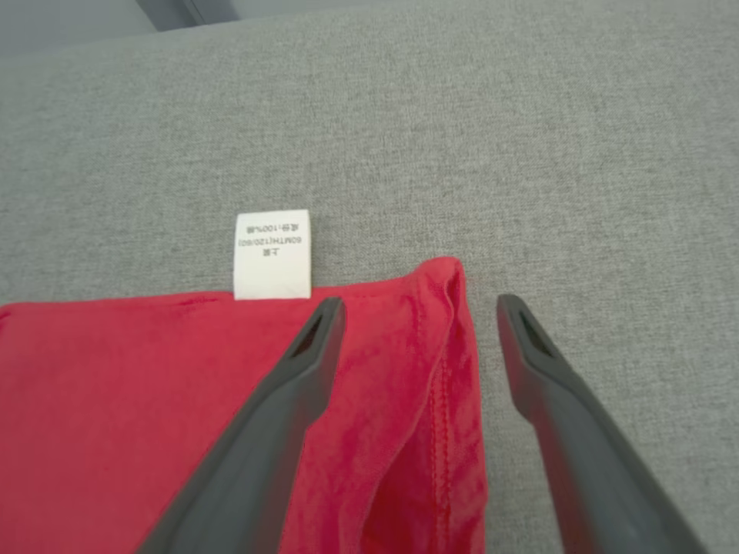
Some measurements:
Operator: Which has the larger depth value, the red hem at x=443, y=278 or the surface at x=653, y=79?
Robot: surface at x=653, y=79
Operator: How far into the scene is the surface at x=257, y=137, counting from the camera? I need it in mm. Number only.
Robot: 168
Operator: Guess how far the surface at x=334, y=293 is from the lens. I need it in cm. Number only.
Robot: 13.8
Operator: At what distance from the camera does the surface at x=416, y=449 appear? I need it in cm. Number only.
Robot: 11.5
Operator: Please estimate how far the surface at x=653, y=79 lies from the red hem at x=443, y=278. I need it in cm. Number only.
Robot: 14.1
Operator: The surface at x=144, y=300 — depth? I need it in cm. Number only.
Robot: 14.5
